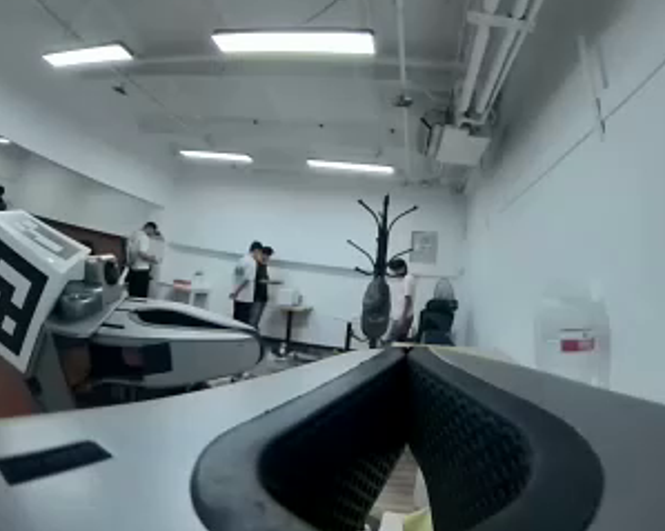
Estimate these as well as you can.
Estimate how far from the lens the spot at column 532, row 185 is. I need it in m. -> 2.22
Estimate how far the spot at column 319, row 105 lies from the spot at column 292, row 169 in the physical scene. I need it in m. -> 1.90
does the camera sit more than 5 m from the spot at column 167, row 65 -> no
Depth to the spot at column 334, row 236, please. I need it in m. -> 5.68
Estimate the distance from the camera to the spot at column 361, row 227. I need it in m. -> 5.59
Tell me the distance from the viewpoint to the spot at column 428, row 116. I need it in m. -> 3.03
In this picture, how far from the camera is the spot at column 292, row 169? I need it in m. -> 5.75
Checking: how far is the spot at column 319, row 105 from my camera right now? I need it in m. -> 3.95
